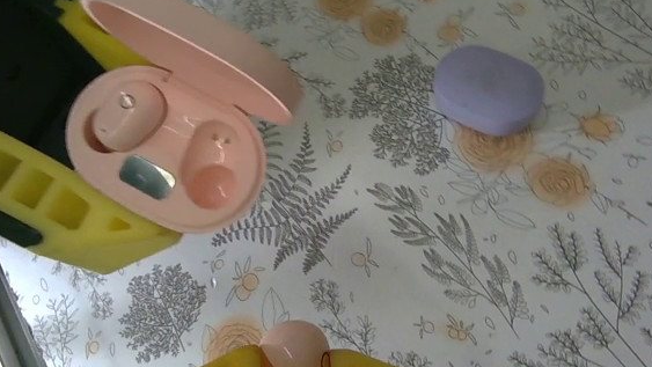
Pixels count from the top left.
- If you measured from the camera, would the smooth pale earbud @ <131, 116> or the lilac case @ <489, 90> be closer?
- That would be the smooth pale earbud.
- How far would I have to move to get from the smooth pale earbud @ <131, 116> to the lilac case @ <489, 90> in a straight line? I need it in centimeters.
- About 19.4 centimeters apart.
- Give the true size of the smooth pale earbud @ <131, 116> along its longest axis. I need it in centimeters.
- Around 2.2 centimeters long.
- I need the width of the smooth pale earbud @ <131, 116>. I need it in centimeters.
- Probably around 1.5 centimeters.
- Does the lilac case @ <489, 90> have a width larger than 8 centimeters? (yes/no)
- no
